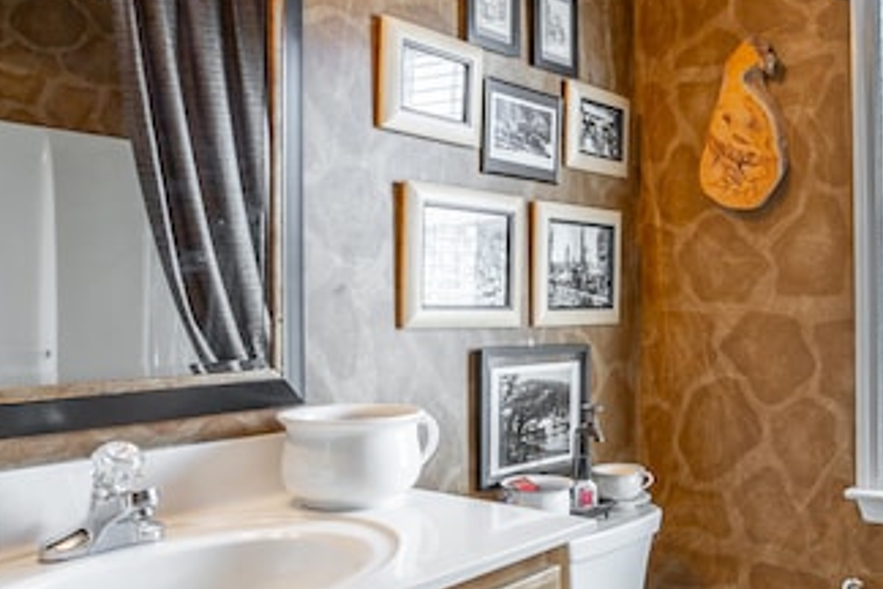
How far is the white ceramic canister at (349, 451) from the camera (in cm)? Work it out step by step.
Edge pixels: (281, 449), (437, 449)
Physical size ~ 24.5 cm
Size in the image = 437 - 281 = 156 px
Focal length ~ 890 px
Depth = focal length * physical size / size in the image = 890 * 24.5 / 156 = 139.8 cm
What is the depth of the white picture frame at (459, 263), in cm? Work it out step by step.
Edge pixels: (459, 188), (459, 329)
Physical size ~ 30.2 cm
Size in the image = 329 - 188 = 141 px
Depth = focal length * physical size / size in the image = 890 * 30.2 / 141 = 190.6 cm
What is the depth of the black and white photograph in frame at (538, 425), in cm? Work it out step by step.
Edge pixels: (490, 346), (490, 491)
Physical size ~ 33.9 cm
Size in the image = 491 - 346 = 145 px
Depth = focal length * physical size / size in the image = 890 * 33.9 / 145 = 208.1 cm
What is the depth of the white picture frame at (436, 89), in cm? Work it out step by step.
Edge pixels: (377, 16), (476, 146)
Physical size ~ 33.5 cm
Size in the image = sqrt((476 - 377)**2 + (146 - 16)**2) = 163 px
Depth = focal length * physical size / size in the image = 890 * 33.5 / 163 = 182.9 cm
